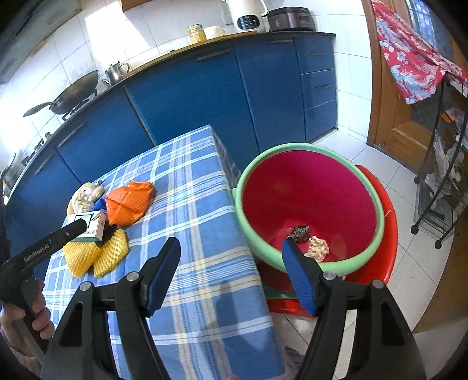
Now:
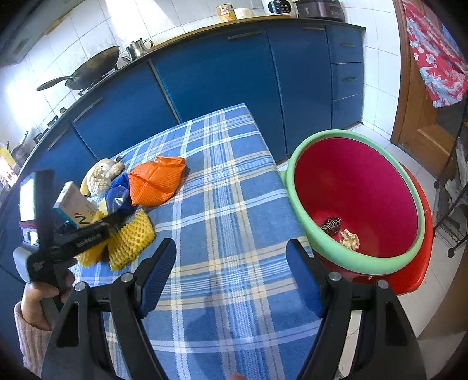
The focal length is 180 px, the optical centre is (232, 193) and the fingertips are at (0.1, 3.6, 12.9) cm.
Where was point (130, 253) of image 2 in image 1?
[110, 265]
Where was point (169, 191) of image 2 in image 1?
[139, 212]
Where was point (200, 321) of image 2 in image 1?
[160, 319]
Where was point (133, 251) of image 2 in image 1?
[112, 263]
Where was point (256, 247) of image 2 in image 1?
[204, 256]
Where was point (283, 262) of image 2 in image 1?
[226, 268]
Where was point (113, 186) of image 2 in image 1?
[94, 209]
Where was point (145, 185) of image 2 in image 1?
[119, 207]
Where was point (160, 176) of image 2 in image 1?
[131, 199]
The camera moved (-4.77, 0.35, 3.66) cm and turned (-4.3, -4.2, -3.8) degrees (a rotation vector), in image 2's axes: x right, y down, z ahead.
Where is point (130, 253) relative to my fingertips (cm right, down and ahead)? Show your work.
In image 1: (110, 265)
Lens distortion: too large to triangulate
Estimated depth ≈ 19.7 cm
Right of the camera ≈ -13.2 cm
Down from the camera ≈ 7.9 cm
From the fingertips = (right, down, depth) - fingertips = (-13.2, 7.9, 19.7) - (0.1, 3.6, 12.9) = (-13.3, 4.3, 6.8) cm
Would closing now pinch that exact spot? no
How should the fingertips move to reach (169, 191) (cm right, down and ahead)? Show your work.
In image 1: (139, 212)
Lens distortion: too large to triangulate
Estimated depth ≈ 25.8 cm
Right of the camera ≈ -9.5 cm
Down from the camera ≈ -0.3 cm
From the fingertips = (right, down, depth) - fingertips = (-9.5, -0.3, 25.8) - (0.1, 3.6, 12.9) = (-9.6, -3.9, 12.9) cm
Would closing now pinch that exact spot? no
